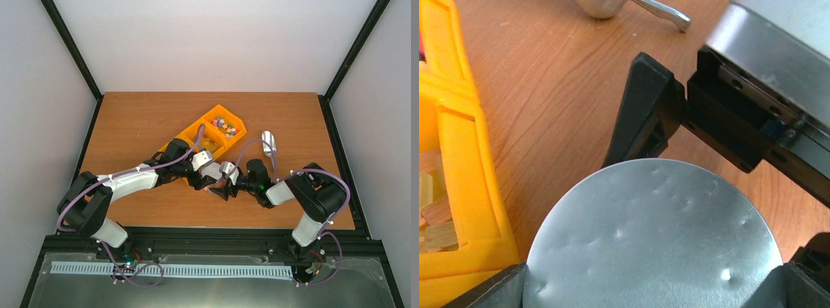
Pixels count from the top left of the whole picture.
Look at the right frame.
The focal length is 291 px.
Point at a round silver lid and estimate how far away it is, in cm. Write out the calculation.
Location: (656, 260)
Endpoints: (528, 256), (779, 256)
Apparent span = 779 − 528 = 251 px
Real span ≈ 8.1 cm
Depth = focal length × real span ÷ apparent span = 291 × 8.1 ÷ 251 = 9.4 cm
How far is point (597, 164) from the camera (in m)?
0.223
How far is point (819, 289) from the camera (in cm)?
7.2
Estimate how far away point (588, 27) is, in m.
0.294
